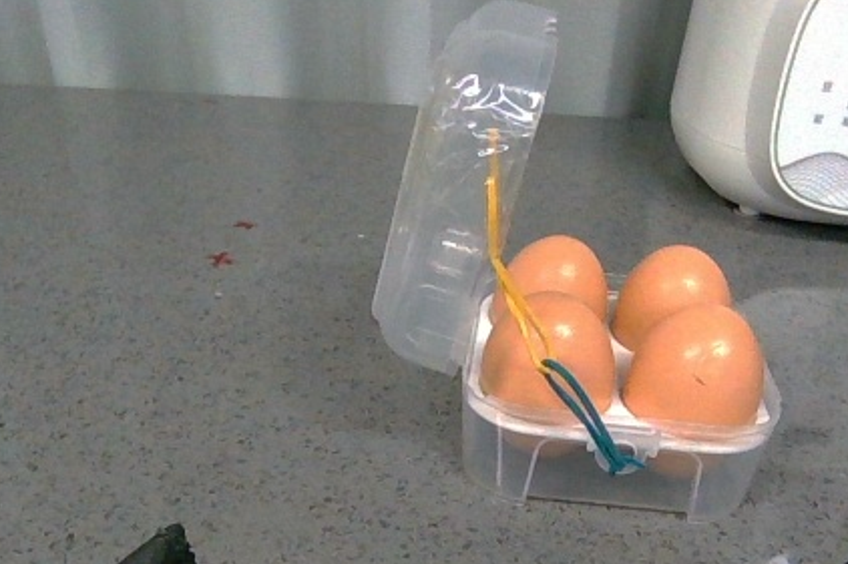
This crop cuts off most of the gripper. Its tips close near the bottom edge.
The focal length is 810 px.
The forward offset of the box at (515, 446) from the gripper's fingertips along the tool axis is 128 millimetres.
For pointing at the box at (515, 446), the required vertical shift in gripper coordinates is down.
